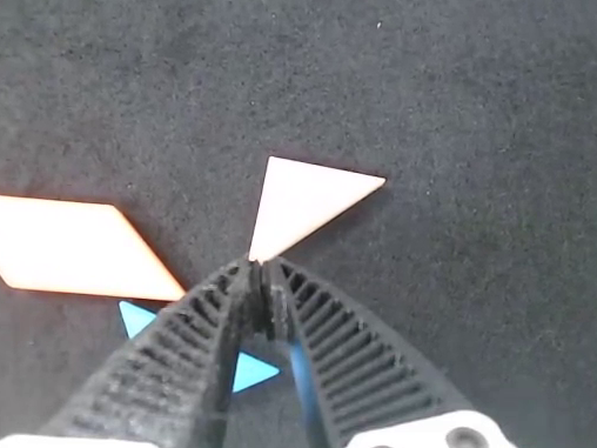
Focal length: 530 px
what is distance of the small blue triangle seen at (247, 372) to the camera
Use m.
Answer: 0.149m
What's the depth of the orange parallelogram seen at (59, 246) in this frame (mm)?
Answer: 151mm
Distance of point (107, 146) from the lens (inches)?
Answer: 6.5in
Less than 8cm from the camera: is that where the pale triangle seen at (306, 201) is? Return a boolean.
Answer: false
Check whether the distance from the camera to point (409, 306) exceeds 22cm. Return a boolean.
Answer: false
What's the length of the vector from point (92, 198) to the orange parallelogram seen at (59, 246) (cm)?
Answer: 1.8cm
